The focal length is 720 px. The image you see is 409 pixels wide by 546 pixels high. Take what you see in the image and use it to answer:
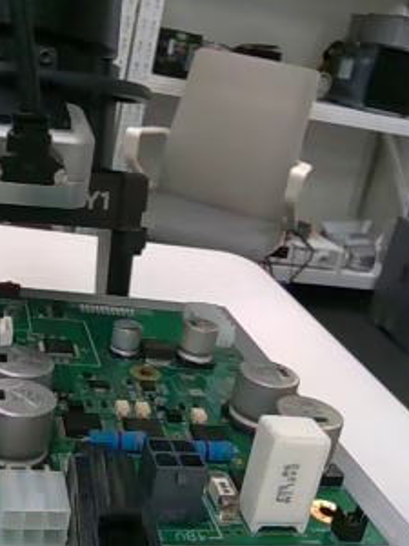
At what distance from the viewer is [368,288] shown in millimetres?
3351

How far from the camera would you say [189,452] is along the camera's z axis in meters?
0.165

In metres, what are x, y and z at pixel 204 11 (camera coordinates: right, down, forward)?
(-0.005, -1.084, 3.015)

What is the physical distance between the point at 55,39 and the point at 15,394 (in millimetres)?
150

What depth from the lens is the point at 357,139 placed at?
3377 millimetres

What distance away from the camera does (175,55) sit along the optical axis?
8.806 ft

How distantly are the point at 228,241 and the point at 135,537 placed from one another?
2.036 m

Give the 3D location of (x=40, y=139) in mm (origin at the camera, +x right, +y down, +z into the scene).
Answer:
(-45, -37, 193)

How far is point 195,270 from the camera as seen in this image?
0.882 m

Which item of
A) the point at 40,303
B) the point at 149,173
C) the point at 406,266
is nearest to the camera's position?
the point at 40,303

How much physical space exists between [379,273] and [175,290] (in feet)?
8.714

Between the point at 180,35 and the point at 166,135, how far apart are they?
463 mm

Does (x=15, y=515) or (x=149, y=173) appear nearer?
(x=15, y=515)

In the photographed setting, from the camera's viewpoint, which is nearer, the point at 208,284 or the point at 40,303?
the point at 40,303

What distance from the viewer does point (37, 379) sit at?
180 mm

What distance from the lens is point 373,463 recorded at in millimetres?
520

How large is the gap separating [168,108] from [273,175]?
0.667 m

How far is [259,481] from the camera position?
16.1cm

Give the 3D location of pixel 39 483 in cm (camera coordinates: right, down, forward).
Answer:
(-3.5, 4.4, 14.6)

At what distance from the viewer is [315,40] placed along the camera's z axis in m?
3.208

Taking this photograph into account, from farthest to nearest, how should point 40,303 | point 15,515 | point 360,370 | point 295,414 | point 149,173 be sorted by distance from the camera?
point 149,173
point 360,370
point 40,303
point 295,414
point 15,515

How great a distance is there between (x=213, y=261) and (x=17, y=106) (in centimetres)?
73.4

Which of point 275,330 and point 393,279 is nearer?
point 275,330
